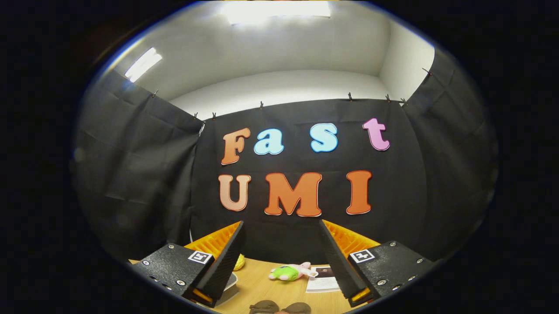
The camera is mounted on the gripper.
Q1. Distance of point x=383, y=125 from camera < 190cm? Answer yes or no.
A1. Yes.

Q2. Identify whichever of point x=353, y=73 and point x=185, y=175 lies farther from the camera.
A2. Point x=353, y=73.

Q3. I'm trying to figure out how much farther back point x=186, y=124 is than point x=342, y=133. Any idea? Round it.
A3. 23cm.

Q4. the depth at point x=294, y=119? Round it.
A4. 103cm.

